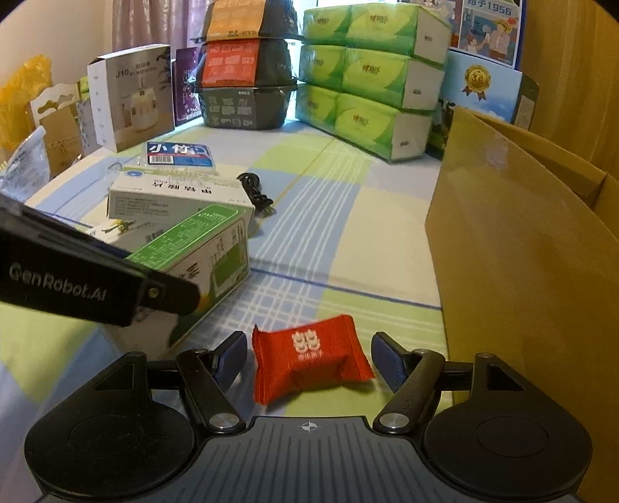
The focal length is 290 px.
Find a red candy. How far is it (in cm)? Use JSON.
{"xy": [323, 353], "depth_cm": 14.3}
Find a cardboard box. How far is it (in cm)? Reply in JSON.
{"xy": [130, 84], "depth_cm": 35.0}
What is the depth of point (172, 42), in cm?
104.7
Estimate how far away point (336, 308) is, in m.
0.198
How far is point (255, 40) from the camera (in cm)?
36.9
